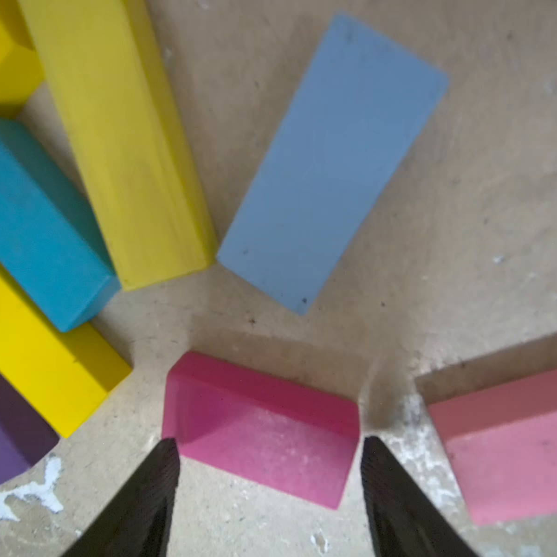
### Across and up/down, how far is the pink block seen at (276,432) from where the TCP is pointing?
Right by 0.2 cm, then up by 0.6 cm

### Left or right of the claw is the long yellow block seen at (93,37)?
Left

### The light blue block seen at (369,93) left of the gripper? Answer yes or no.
No

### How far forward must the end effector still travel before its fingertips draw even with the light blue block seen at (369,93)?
Roughly 1.6 cm

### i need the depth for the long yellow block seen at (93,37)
Roughly 8.0 cm

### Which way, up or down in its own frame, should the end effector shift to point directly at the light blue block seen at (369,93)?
Up

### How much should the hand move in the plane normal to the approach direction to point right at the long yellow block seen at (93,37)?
Left by 4.5 cm, then up by 10.3 cm

